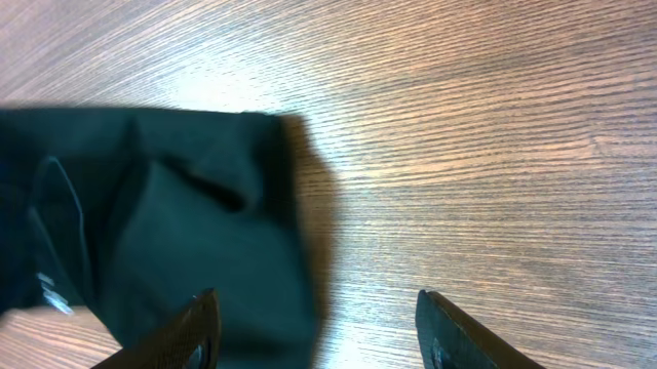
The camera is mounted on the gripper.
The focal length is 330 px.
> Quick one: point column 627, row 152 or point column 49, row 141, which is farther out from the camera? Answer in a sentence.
Out of point column 49, row 141 and point column 627, row 152, the one further from the camera is point column 49, row 141.
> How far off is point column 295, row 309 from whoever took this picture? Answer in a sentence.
The z-distance from the camera to point column 295, row 309 is 0.213 m.
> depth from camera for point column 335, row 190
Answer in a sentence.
Point column 335, row 190 is at a depth of 0.198 m.
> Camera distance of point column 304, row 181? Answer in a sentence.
In this image, the depth of point column 304, row 181 is roughly 0.206 m.
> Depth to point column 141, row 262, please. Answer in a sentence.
Relative to the camera, point column 141, row 262 sits at a depth of 0.267 m.
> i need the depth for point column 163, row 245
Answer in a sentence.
Measured from the camera, point column 163, row 245 is 0.253 m away.
